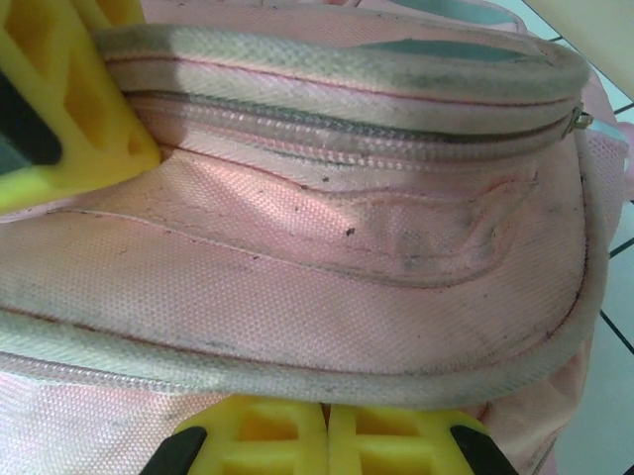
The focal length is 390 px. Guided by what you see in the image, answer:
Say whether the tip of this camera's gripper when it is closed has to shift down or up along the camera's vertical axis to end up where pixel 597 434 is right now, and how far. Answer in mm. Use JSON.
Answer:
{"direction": "down", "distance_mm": 77}

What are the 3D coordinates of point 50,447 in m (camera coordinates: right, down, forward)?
(-0.055, 0.043, 0.081)

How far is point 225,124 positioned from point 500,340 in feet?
0.205

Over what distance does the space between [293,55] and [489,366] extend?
61 mm

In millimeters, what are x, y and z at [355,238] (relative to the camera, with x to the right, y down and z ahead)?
(7, -1, 72)

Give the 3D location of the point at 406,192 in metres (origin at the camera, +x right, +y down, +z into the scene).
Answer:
(0.017, -0.009, 0.073)

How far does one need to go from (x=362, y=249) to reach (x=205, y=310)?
0.097 ft

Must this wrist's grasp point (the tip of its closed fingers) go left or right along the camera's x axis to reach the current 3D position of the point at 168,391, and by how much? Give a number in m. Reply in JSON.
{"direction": "left", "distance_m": 0.030}

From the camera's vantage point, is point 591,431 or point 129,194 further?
point 591,431

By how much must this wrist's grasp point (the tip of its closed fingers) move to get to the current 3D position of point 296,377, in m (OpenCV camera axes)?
(-0.005, -0.012, -0.030)

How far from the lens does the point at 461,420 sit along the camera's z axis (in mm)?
64

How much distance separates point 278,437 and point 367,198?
4.7 cm

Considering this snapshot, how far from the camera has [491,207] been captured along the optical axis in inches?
3.15

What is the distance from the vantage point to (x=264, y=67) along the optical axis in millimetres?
60

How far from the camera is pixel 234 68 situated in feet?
0.200

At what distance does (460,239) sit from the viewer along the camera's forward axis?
76 mm

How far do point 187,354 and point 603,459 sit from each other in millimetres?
261

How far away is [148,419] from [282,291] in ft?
0.128

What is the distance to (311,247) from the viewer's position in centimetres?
7.2

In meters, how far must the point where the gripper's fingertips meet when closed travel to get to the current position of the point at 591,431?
0.218

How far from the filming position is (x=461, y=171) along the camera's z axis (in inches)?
2.90

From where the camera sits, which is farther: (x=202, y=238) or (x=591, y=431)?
(x=591, y=431)

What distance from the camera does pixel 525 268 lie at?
0.079 meters

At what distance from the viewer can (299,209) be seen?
72 millimetres
